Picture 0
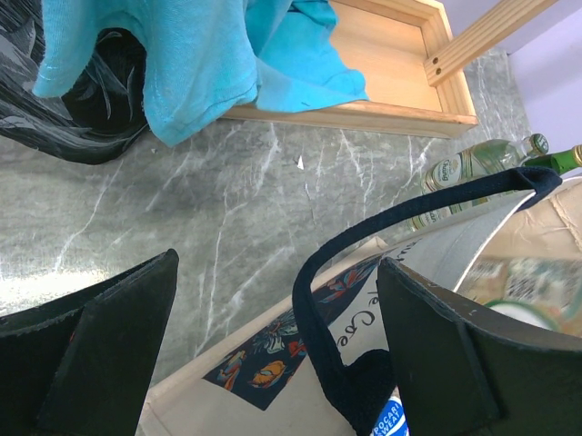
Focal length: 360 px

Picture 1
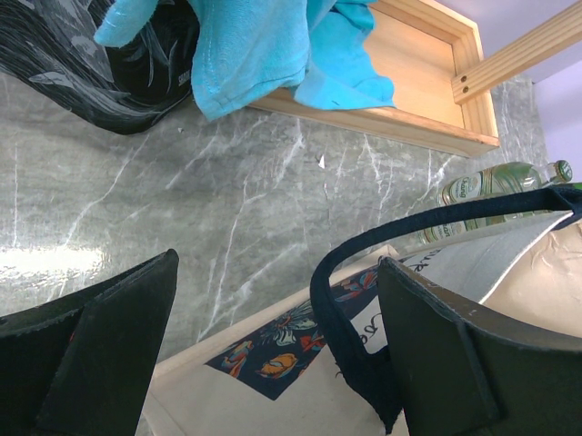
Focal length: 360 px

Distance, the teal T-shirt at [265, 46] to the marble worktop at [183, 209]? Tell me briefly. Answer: Looks like 210 millimeters.
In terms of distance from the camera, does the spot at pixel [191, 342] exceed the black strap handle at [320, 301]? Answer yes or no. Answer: Yes
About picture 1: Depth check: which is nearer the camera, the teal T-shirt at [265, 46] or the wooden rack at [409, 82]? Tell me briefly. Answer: The teal T-shirt is nearer.
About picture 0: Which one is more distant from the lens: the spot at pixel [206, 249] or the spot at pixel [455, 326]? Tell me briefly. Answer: The spot at pixel [206, 249] is deeper.
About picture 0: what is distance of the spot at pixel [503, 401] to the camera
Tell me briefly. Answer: Roughly 62 millimeters from the viewpoint.
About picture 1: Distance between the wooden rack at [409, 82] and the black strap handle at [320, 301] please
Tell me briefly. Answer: ~470 millimeters
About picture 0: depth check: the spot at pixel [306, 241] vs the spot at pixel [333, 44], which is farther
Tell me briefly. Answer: The spot at pixel [333, 44], it's more distant.
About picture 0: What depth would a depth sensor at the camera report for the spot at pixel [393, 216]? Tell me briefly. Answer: Depth: 329 millimeters.
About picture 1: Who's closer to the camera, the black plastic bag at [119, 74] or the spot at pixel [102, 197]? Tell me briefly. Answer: The black plastic bag at [119, 74] is nearer.
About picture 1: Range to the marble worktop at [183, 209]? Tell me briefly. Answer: Roughly 359 millimeters.
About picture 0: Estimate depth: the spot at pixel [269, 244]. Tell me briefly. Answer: That's 412 millimeters.
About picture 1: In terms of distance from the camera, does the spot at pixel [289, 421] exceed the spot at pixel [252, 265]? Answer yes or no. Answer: No
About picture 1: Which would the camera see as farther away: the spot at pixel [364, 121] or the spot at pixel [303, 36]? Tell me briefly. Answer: It would be the spot at pixel [364, 121].
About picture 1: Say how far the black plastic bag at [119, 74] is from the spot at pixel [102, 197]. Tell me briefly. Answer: It comes to 143 millimeters.
